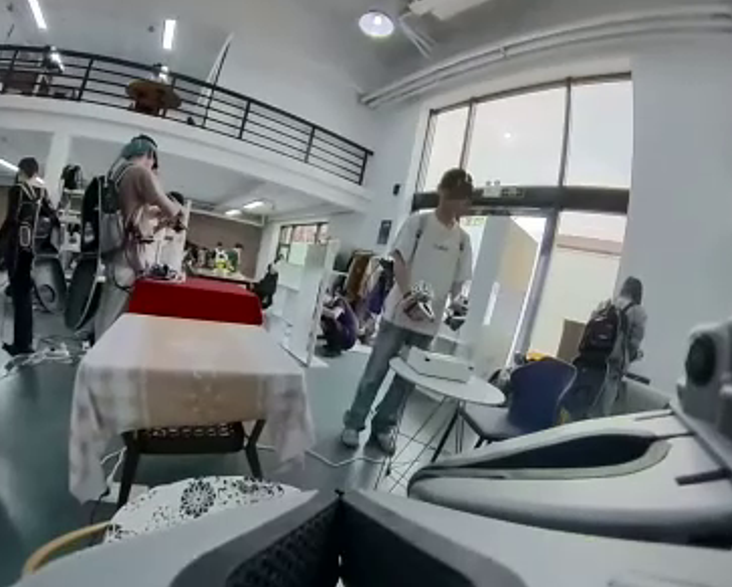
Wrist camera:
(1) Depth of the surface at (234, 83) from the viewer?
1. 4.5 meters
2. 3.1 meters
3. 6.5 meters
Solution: 1
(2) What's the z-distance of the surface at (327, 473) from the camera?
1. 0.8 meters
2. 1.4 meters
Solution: 2
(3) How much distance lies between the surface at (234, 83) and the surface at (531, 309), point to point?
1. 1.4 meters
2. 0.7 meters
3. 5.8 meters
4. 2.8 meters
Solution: 3
